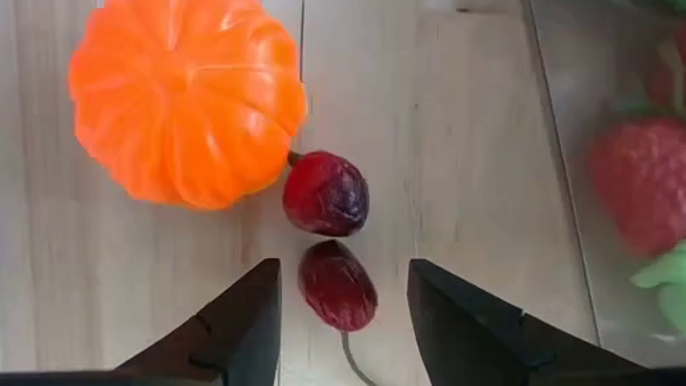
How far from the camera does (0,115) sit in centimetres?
10.8

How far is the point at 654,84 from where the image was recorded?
12.8 centimetres

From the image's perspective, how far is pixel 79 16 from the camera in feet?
0.366

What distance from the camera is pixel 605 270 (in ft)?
0.449

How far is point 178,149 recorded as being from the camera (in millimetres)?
85

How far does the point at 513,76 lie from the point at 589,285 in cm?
6.8

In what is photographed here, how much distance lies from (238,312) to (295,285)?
4.8cm

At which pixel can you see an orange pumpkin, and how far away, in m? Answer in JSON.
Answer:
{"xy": [188, 92], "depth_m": 0.084}

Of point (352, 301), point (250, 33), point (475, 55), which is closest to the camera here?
point (250, 33)

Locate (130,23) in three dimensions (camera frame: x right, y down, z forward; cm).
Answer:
(-4.1, -3.3, 8.3)

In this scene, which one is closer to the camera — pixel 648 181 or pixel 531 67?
pixel 648 181

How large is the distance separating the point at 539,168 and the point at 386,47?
5.8 centimetres

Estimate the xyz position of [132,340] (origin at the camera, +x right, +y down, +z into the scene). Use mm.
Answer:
(-58, 41, 115)

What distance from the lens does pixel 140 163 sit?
0.279ft

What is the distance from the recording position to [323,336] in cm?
12.4

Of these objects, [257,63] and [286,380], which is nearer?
[257,63]

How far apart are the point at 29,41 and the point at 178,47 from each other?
0.058 meters

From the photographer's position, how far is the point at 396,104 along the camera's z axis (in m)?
0.126
